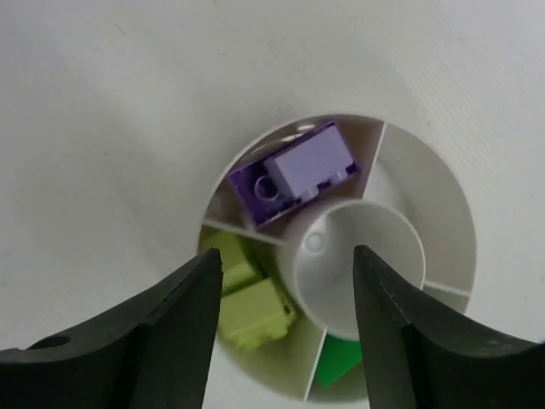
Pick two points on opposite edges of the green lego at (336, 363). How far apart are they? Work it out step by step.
Actual span ≈ 1.7 cm
Opposite edges: (320, 358), (353, 368)
Span in the image = sqrt((353 - 320)^2 + (368 - 358)^2) = 34 px
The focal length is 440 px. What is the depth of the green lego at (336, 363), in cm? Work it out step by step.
Distance from the camera = focal length * actual span / span in the image = 440 * 1.7 / 34 = 22.0 cm
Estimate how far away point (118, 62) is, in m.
0.282
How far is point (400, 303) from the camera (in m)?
0.094
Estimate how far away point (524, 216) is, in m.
0.349
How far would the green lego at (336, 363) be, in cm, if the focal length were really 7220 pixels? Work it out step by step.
Distance from the camera = focal length * actual span / span in the image = 7220 * 1.7 / 34 = 361.0 cm
